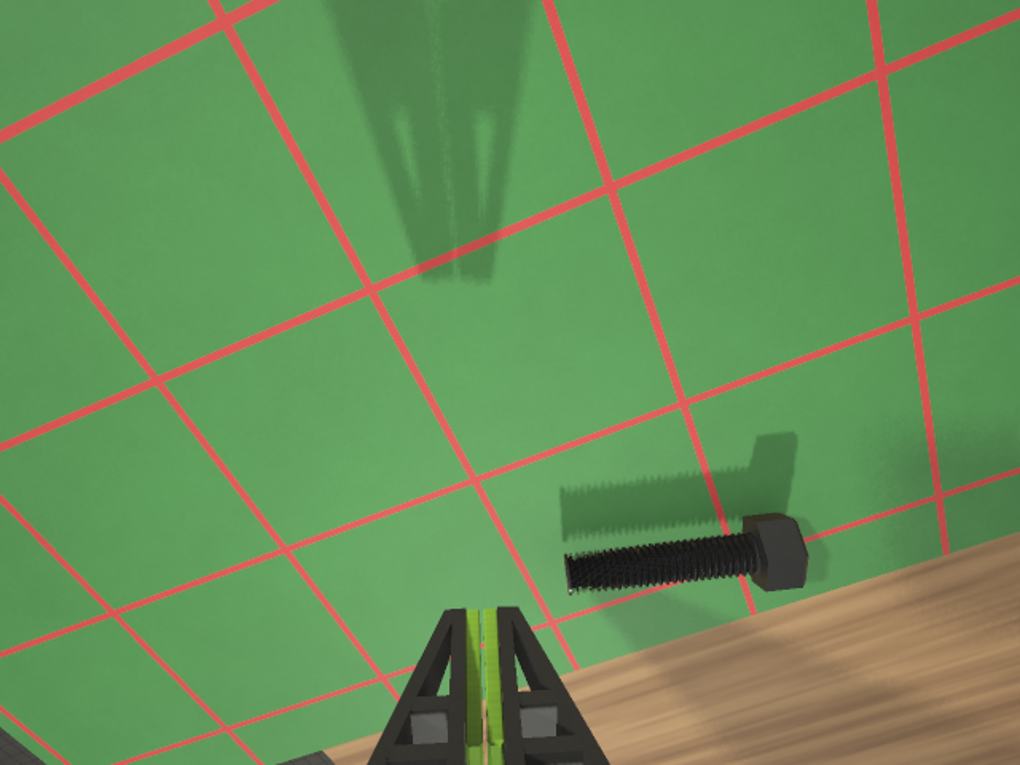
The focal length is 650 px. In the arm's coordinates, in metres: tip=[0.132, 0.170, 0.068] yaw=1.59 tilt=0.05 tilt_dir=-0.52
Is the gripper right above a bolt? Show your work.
Bolt: at (749, 552)
Where the gripper would land: (482, 496)
Error right in the image: about 0.061 m
Error up in the image: about -0.009 m
Image right, in the arm's axes = (cos(yaw), sin(yaw)) = (cos(1.59), sin(1.59)) = (-0.019, 1.000)
Image up, in the arm's axes = (-sin(yaw), cos(yaw)) = (-1.000, -0.019)
Move = error right * image right + error up * image up = 0.061 * (-0.019, 1.000) + (-0.009) * (-1.000, -0.019) = (0.008, 0.061) m
New position = tip + move = (0.132, 0.170) + (0.008, 0.061) = (0.140, 0.231) m
Distance to move = sqrt(0.008^2 + 0.061^2) = 0.062 m
Lined up (within 0.02 m)? 0.062 >= 0.02, so no
